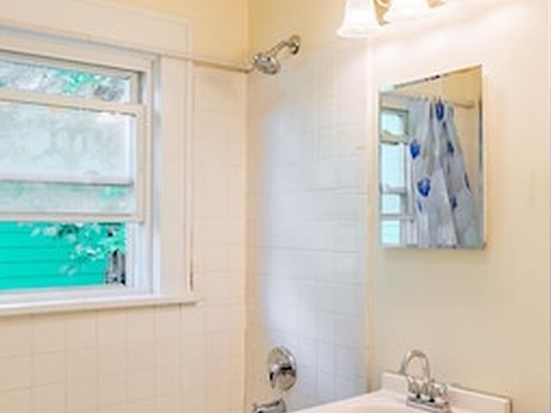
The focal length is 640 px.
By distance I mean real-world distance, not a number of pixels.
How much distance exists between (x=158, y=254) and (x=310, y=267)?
624 millimetres

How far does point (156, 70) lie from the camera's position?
2.62 meters

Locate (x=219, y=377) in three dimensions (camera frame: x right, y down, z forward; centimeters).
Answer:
(-22, 71, 275)

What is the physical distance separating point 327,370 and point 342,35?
46.9 inches

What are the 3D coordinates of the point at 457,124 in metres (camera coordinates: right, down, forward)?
(0.55, -0.25, 1.89)

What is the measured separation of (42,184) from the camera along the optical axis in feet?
8.20

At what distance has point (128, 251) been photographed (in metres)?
2.72

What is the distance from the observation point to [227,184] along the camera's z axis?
2796mm

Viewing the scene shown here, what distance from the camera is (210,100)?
2.74 metres

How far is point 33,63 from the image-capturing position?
2.46 metres

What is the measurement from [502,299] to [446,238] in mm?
250

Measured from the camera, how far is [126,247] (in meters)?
2.73

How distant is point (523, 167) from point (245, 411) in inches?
65.7

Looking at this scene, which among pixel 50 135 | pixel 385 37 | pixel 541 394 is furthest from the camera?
pixel 50 135

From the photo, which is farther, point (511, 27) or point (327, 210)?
point (327, 210)

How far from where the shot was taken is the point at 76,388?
243cm

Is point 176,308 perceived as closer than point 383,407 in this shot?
No

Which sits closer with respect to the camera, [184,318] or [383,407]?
[383,407]

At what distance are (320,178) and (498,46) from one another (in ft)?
2.77

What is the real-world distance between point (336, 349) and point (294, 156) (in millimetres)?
749

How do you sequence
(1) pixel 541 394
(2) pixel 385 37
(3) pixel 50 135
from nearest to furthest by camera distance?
(1) pixel 541 394 → (2) pixel 385 37 → (3) pixel 50 135

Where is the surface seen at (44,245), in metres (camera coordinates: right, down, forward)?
(-0.88, 0.15, 2.58)

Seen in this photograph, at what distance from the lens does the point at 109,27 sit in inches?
97.5
